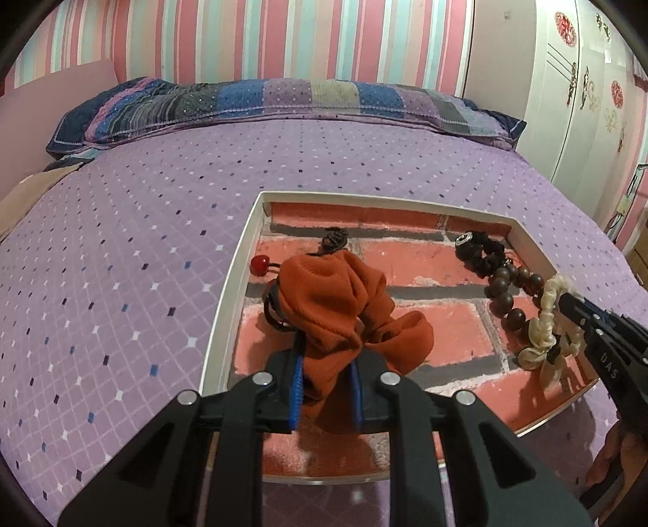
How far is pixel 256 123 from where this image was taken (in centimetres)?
66.2

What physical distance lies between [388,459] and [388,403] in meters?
0.08

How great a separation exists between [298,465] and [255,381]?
0.08m

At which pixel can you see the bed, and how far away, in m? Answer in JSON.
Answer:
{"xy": [162, 226], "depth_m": 0.252}

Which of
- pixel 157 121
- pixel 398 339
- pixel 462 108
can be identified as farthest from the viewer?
pixel 462 108

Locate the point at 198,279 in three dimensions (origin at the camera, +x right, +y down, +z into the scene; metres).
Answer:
(-0.108, 0.011, 0.196)

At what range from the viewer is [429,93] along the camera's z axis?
0.91 m

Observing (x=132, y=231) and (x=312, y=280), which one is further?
(x=132, y=231)

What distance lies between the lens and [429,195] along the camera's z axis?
1.131 ft

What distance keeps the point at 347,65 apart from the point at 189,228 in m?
1.40

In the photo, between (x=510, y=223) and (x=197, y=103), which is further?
(x=197, y=103)

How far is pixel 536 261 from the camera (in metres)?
0.23

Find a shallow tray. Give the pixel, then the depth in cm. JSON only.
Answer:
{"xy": [227, 299], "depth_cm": 15.1}

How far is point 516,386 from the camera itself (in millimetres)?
135

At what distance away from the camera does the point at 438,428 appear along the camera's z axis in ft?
0.20

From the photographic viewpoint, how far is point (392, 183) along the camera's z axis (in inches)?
14.22

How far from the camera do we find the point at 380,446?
11.4 centimetres

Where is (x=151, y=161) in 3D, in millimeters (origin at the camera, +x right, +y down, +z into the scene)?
(-404, -245, 444)

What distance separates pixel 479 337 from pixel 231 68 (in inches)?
63.10

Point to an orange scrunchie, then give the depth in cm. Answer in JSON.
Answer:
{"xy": [340, 307], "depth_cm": 9.4}
